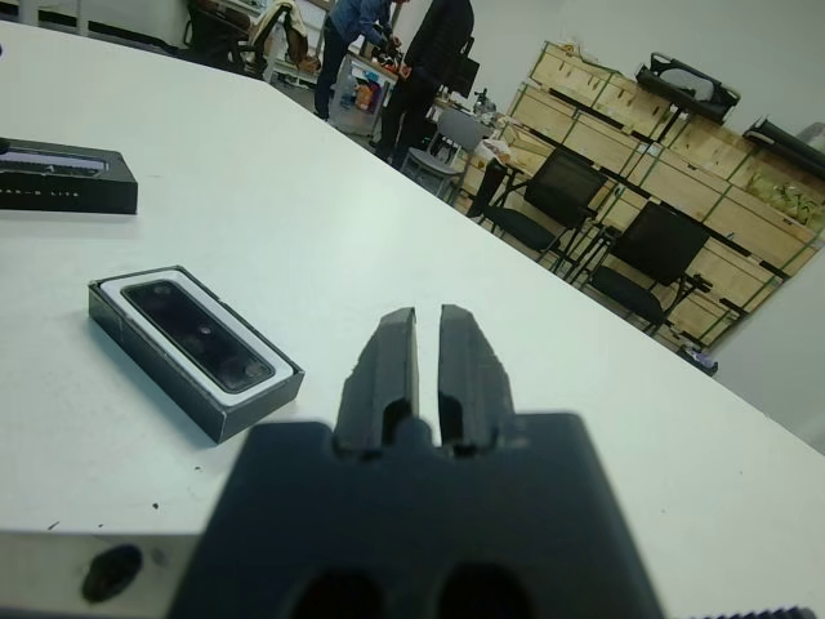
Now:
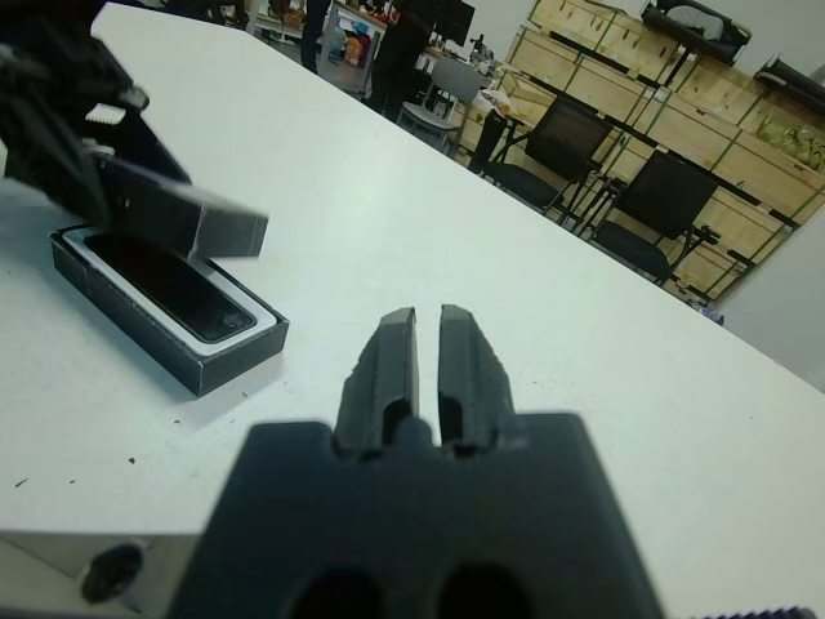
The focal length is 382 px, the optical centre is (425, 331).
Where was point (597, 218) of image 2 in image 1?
[592, 263]
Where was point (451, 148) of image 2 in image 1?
[453, 192]
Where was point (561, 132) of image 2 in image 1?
[558, 181]
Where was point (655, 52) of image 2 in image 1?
[648, 110]
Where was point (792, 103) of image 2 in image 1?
[780, 161]
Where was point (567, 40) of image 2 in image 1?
[566, 97]
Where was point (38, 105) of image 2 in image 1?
moved
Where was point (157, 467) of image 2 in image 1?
[179, 513]
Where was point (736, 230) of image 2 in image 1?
[728, 279]
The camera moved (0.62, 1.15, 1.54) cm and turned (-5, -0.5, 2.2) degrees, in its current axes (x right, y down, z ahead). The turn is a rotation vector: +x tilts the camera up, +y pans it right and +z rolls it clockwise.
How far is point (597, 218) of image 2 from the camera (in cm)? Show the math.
Match in image 1: (592, 263)
Lens distortion: small
With the camera's turn undone = (592, 263) rotated by (5, 0.5, -2.2) degrees = (596, 221)
Disparity in y = 221 - 218 = 3 px, too small to triangulate
Depth by eye ~ 267.3 cm
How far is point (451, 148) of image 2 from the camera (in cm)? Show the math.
Match in image 1: (453, 192)
Lens distortion: small
With the camera's turn undone = (453, 192) rotated by (5, 0.5, -2.2) degrees = (451, 152)
Disparity in y = 152 - 148 = 4 px, too small to triangulate
Depth by eye ~ 284.2 cm
